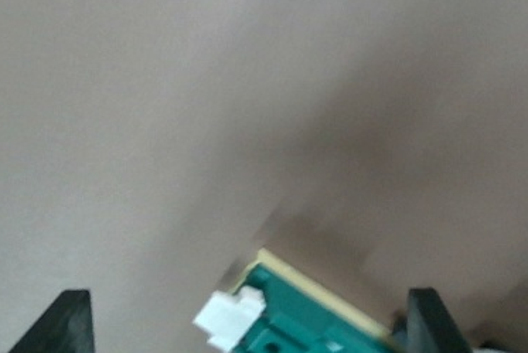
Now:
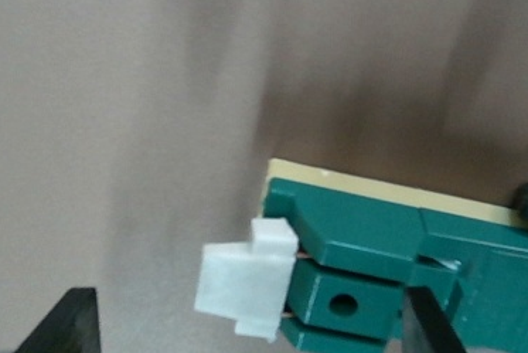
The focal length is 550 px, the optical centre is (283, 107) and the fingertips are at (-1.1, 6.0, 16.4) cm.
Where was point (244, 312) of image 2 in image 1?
[219, 333]
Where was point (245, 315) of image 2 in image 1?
[219, 334]
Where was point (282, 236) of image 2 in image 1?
[257, 301]
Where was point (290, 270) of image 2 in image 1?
[253, 321]
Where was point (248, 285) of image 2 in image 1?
[227, 320]
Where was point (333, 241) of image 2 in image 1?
[281, 312]
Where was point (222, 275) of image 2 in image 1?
[216, 310]
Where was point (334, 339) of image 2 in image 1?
out of view
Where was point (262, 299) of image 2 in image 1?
[232, 330]
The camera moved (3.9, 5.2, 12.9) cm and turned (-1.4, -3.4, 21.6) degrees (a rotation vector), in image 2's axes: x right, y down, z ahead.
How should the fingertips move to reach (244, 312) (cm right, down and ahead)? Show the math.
In image 1: (219, 333)
Lens distortion: small
Without the rotation = (219, 333) rotated by (1.4, 3.4, -21.6) degrees = (336, 319)
Shift in x = 336 - 244 = 92 px
Pixels from centre = 336 - 283 = 53 px
Depth = (focal length × move right - pixels from centre × move ahead) / shift = (550 × 3.9 - 53 × 12.9) / 92 = (2145 - 683.7) / 92 = 1461.3 / 92 = 15.9 cm
Right of the camera = (x - centre x) × depth / focal length = (244 - 283) × 15.9 / 550 = -1.1 cm
Down from the camera = (y - centre y) × depth / focal length = (312 - 107) × 15.9 / 550 = 5.9 cm
Offset = (right, down, depth) - fingertips = (-1.1, 5.9, 15.9) - (-1.1, 6.0, 16.4) = (0.0, -0.1, -0.5) cm
Would closing now pinch that exact spot? yes
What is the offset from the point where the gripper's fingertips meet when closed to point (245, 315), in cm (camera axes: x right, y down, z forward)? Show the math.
In image 1: (219, 334)
Lens distortion: small
Without the rotation = (219, 334) rotated by (1.4, 3.4, -21.6) degrees = (336, 320)
Shift in x = 336 - 245 = 91 px
Pixels from centre = 336 - 283 = 53 px
Depth = (focal length × move right - pixels from centre × move ahead) / shift = (550 × 3.9 - 53 × 12.9) / 91 = (2145 - 683.7) / 91 = 1461.3 / 91 = 16.1 cm
Right of the camera = (x - centre x) × depth / focal length = (245 - 283) × 16.1 / 550 = -1.1 cm
Down from the camera = (y - centre y) × depth / focal length = (315 - 107) × 16.1 / 550 = 6.1 cm
Offset = (right, down, depth) - fingertips = (-1.1, 6.1, 16.1) - (-1.1, 6.0, 16.4) = (0.0, 0.1, -0.3) cm
Would closing now pinch that exact spot? yes
